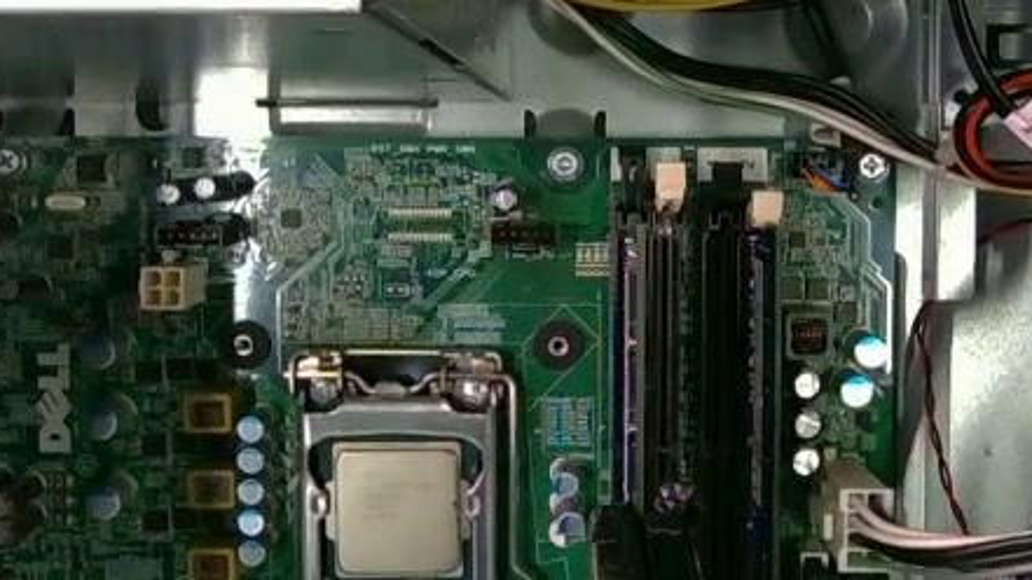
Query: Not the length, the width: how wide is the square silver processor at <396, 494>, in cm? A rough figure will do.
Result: 3 centimetres
